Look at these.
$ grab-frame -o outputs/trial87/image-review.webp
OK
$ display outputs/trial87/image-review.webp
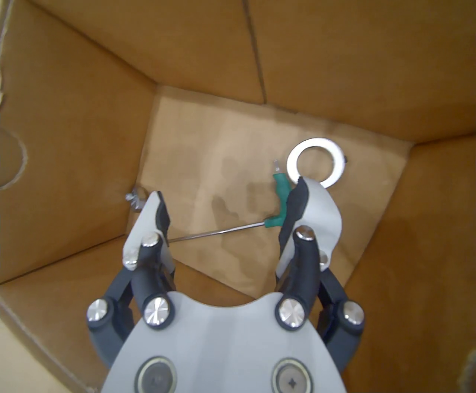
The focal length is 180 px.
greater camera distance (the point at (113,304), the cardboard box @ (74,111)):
The cardboard box @ (74,111)
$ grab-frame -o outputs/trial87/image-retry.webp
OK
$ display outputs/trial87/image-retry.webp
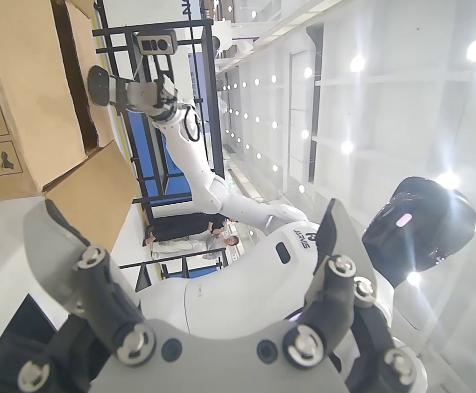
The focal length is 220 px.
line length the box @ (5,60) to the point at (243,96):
770 cm
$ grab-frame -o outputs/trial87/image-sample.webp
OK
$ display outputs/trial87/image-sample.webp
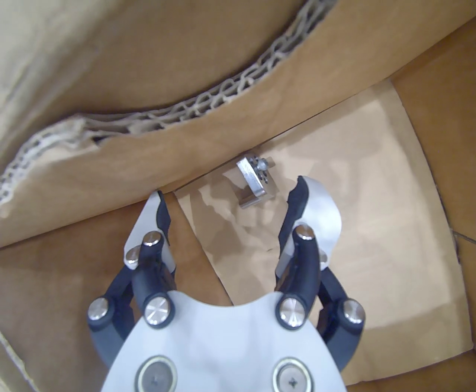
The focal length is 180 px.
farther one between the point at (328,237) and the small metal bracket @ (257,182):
The small metal bracket @ (257,182)
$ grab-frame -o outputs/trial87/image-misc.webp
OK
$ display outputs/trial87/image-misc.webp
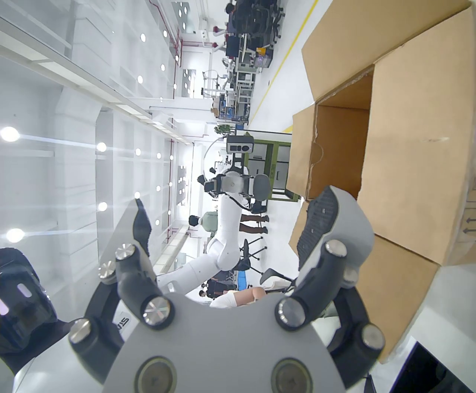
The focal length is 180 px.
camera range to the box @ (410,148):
18 cm
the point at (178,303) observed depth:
6 cm
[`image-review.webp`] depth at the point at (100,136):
18 cm
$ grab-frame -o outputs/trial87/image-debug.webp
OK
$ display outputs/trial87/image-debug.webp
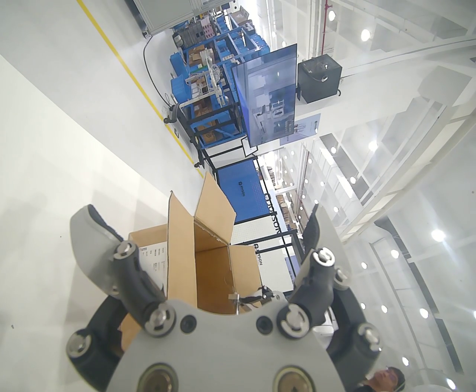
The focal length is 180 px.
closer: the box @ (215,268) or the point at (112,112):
The box @ (215,268)
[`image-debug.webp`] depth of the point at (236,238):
341 cm
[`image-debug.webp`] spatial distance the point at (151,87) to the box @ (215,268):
253 cm
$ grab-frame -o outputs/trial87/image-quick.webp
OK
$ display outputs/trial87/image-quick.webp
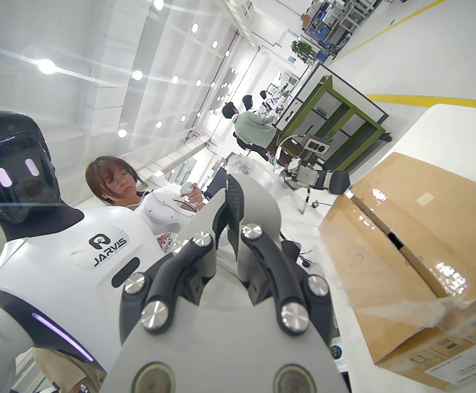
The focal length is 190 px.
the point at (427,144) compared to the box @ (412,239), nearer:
The box @ (412,239)
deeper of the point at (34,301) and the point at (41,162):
The point at (41,162)
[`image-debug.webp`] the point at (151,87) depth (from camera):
222 cm
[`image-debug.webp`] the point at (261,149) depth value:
381 cm
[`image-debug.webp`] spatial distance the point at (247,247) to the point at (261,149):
349 cm
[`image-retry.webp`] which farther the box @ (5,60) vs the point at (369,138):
The point at (369,138)
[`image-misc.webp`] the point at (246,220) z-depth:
339 cm
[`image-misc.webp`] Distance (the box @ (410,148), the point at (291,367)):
24 cm
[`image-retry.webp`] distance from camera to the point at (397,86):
411 cm
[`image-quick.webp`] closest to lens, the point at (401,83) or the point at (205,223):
The point at (205,223)
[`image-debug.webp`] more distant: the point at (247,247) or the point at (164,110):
The point at (164,110)
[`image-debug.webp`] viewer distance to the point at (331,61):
290 cm
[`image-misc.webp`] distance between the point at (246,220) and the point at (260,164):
160 cm
